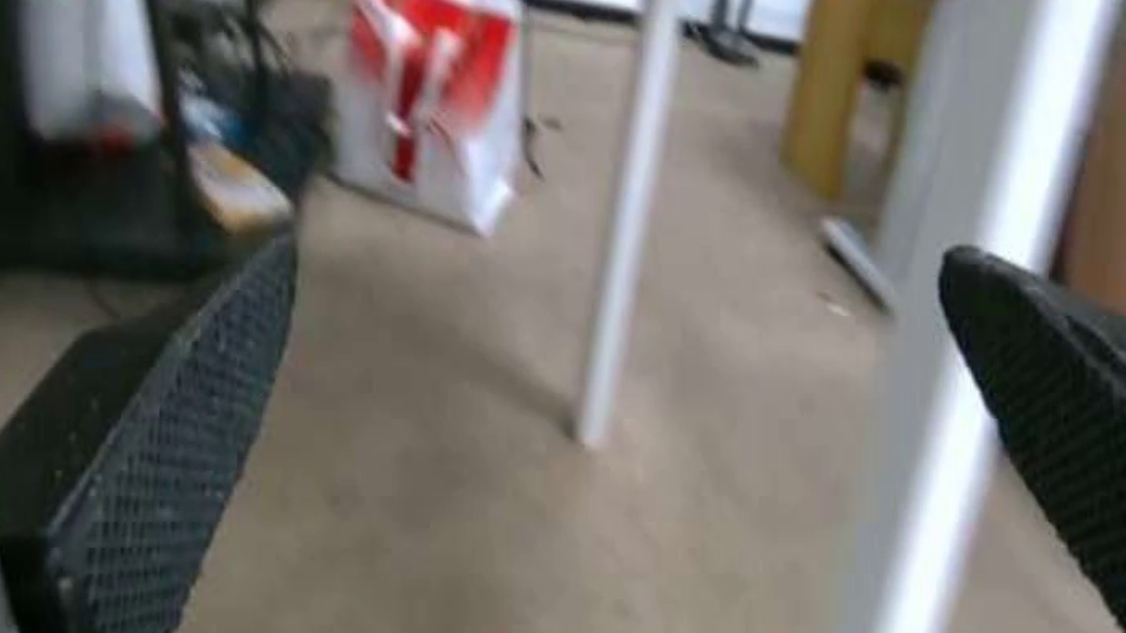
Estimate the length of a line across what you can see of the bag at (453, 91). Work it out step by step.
Actual size ≈ 31.0 cm
Edge pixels: (341, 73), (520, 102)
Apparent size = sqrt((520 - 341)^2 + (102 - 73)^2) = 181 px
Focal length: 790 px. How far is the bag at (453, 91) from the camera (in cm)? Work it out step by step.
Distance = focal length * actual size / apparent size = 790 * 31.0 / 181 = 135.3 cm
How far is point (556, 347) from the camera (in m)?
1.10
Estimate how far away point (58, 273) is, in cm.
101.8
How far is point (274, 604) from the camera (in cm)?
67.5
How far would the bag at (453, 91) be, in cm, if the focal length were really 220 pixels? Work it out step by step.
Distance = focal length * actual size / apparent size = 220 * 31.0 / 181 = 37.7 cm
